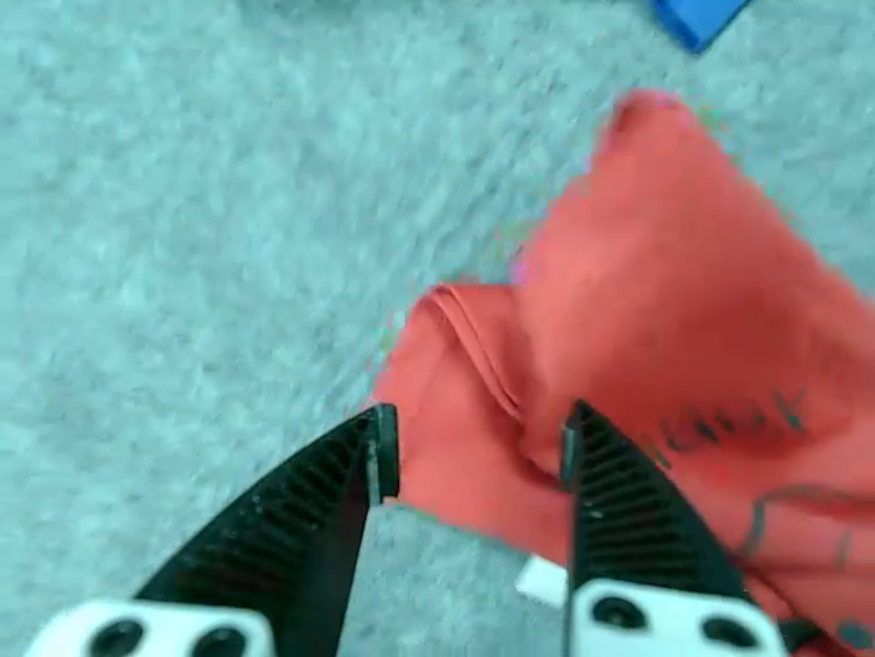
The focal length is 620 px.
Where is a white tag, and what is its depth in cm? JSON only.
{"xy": [546, 583], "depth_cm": 19.4}
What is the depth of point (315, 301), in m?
0.19
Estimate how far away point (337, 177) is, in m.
0.19
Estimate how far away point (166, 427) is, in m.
0.19
